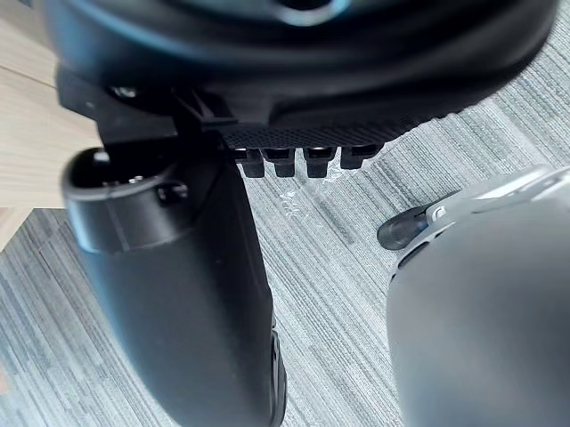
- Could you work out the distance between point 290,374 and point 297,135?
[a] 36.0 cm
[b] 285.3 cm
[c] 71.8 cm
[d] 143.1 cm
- [c]
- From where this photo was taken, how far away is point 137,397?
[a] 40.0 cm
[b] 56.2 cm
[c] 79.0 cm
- [c]
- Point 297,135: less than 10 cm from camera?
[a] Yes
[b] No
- [a]
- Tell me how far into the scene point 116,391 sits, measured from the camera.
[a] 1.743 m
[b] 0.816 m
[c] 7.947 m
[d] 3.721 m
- [b]
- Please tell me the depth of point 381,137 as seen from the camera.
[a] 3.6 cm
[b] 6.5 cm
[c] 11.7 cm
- [b]
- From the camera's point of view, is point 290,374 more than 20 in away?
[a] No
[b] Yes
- [b]
